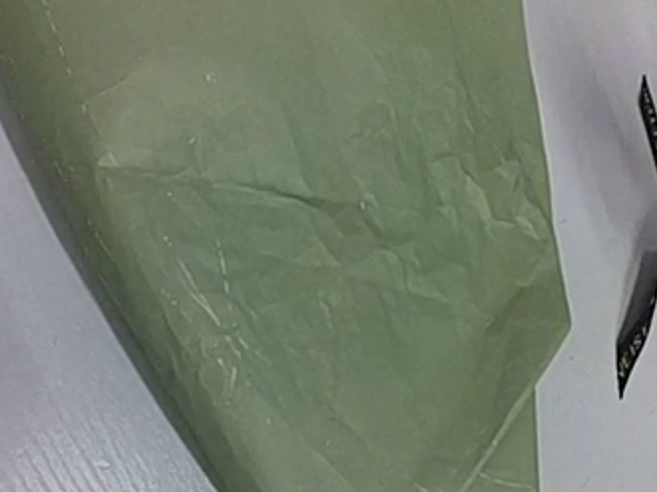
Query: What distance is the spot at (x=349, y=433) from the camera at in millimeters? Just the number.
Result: 231
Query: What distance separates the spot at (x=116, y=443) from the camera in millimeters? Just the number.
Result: 208
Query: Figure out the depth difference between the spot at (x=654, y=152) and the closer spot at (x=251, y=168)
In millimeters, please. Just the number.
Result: 246
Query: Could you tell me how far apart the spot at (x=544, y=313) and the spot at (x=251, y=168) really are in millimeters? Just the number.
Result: 148
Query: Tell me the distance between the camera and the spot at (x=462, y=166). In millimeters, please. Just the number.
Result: 261
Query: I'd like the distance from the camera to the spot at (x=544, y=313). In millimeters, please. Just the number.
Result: 282
